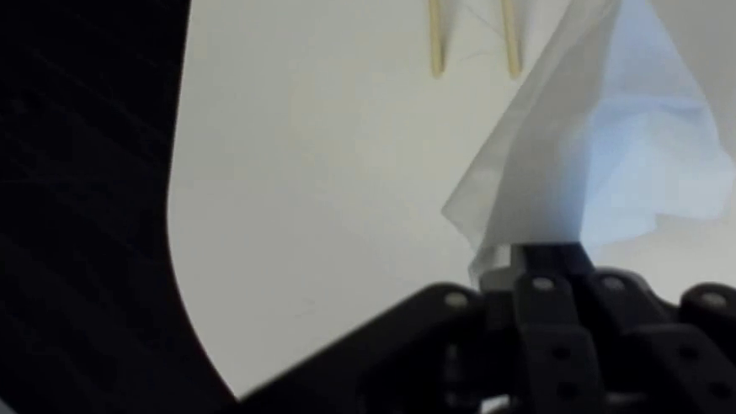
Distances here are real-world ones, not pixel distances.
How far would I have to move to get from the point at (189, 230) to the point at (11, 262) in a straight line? around 2.163 metres
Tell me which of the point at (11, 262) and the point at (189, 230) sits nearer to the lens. the point at (189, 230)
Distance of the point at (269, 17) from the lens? around 0.353 metres
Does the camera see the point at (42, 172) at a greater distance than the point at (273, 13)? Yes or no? yes
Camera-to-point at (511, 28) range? around 0.283 metres
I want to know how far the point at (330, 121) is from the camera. around 0.354 metres
